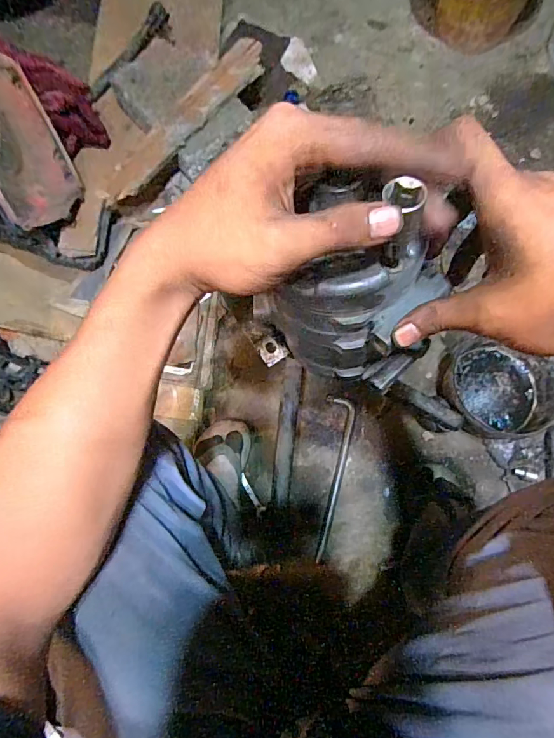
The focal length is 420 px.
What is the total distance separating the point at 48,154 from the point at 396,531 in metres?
0.95

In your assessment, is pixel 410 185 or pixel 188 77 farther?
pixel 188 77

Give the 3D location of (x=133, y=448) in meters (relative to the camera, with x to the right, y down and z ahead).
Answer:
(-0.087, 0.052, 0.255)

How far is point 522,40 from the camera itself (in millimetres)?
989

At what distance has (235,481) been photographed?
2.385ft

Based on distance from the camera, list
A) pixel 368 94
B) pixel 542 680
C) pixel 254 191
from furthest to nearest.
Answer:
1. pixel 368 94
2. pixel 542 680
3. pixel 254 191

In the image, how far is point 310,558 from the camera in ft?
2.36

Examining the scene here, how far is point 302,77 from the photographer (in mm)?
1045

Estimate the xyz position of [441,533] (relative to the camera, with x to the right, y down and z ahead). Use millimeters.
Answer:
(287, 293, 693)

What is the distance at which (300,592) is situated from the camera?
2.285 ft

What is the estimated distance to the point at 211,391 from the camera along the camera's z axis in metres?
0.82

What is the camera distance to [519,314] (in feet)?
0.72

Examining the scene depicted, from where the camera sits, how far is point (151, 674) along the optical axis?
11.68 inches

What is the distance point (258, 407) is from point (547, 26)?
1.03 metres

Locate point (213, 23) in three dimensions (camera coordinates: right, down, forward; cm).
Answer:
(-13.4, -72.5, 105.6)

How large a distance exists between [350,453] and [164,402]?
14.26 inches

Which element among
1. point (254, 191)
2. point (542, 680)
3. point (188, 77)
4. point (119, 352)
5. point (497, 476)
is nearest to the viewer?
point (254, 191)

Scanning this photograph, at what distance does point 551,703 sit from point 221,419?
2.097 ft

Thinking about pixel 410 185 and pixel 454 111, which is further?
pixel 454 111

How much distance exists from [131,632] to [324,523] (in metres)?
0.49

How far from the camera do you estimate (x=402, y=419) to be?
30.78 inches

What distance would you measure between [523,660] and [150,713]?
0.939 feet

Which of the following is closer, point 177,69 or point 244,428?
point 244,428
